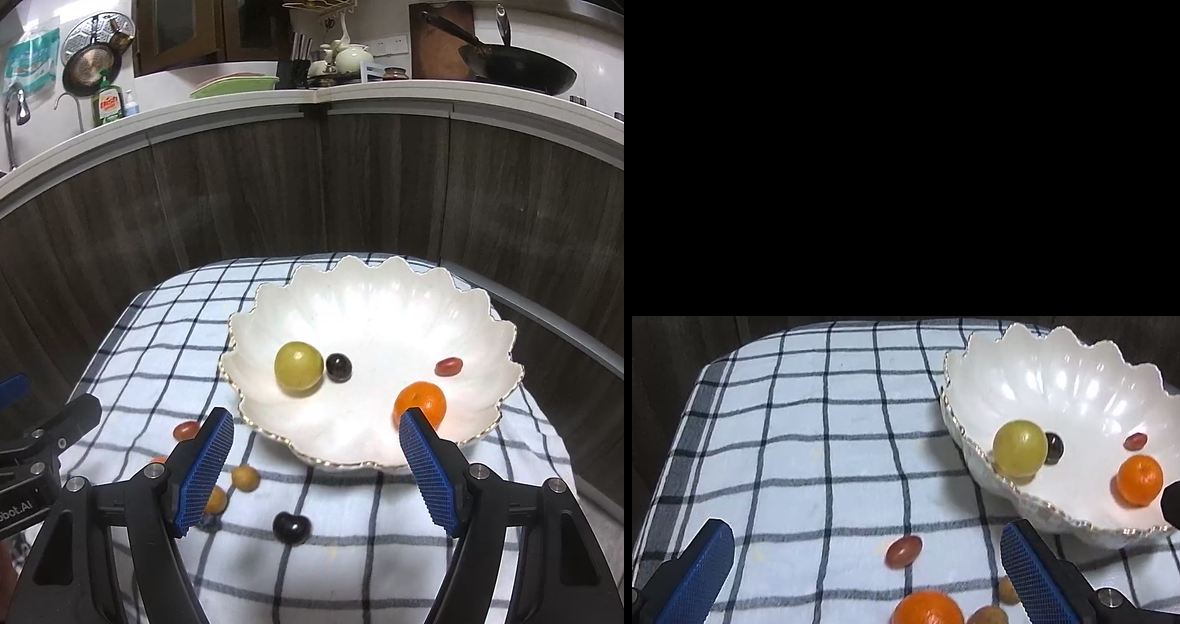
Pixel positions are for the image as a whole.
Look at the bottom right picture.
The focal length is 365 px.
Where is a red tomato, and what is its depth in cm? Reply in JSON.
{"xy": [904, 551], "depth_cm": 23.9}
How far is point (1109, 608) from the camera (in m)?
0.063
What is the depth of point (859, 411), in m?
0.370
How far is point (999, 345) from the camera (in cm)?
37.6
